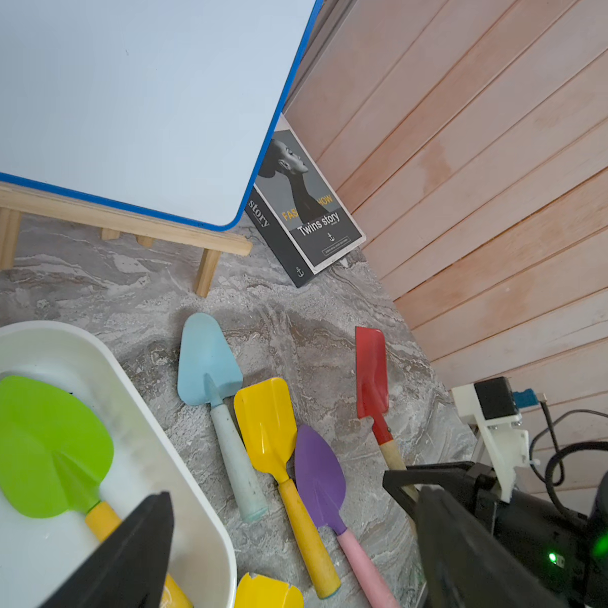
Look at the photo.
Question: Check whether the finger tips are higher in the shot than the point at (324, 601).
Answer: Yes.

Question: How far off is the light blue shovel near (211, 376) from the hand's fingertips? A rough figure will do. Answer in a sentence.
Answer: The straight-line distance between the gripper tips and the light blue shovel near (211, 376) is 28 cm.

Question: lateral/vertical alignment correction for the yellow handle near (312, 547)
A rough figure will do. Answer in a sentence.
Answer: The planar move that aligns the end effector with the yellow handle near (312, 547) is 2 cm to the right and 26 cm down.

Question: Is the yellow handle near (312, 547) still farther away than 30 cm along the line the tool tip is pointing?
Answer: no

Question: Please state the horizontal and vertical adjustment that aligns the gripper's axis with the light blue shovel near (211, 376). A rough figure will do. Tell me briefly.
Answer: You'd move 9 cm to the left and 13 cm down.

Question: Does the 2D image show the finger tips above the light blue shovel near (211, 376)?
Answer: No.

